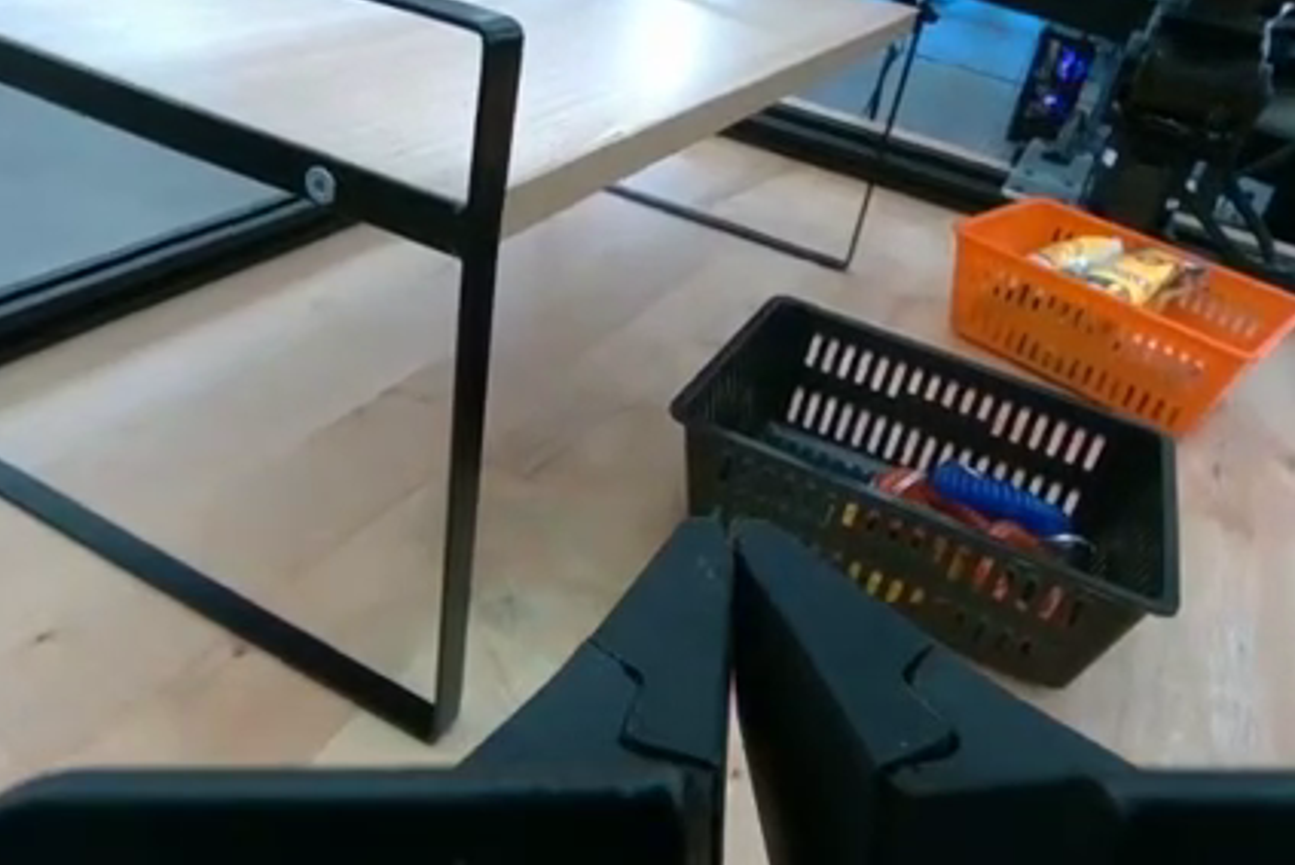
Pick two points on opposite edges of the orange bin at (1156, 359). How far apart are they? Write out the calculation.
Real size ≈ 14.2 cm
Edge pixels: (957, 253), (1243, 369)
Apparent size = sqrt((1243 - 957)^2 + (369 - 253)^2) = 309 px
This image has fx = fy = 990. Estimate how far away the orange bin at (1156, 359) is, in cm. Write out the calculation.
Distance from the camera = focal length * real size / apparent size = 990 * 14.2 / 309 = 45.5 cm
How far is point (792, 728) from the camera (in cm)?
7.9
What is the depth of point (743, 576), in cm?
9.1
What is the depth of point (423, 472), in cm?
36.8
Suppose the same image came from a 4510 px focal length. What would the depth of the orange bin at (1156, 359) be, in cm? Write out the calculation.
Distance from the camera = focal length * real size / apparent size = 4510 * 14.2 / 309 = 207.3 cm
